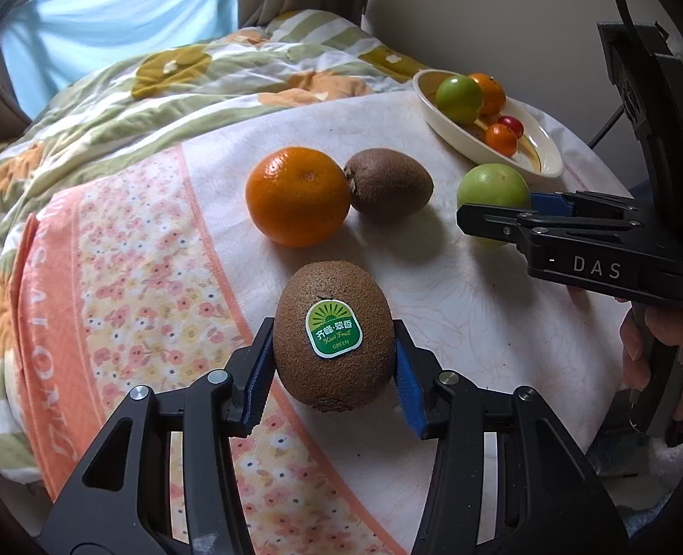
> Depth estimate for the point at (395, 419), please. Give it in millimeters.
126 millimeters.
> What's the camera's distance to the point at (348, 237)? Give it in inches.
6.6 inches.
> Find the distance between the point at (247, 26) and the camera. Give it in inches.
28.8 inches.
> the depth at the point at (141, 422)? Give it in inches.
2.0 inches.
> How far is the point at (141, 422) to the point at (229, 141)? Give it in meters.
0.210 meters.
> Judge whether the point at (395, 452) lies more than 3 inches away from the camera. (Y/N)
Y.
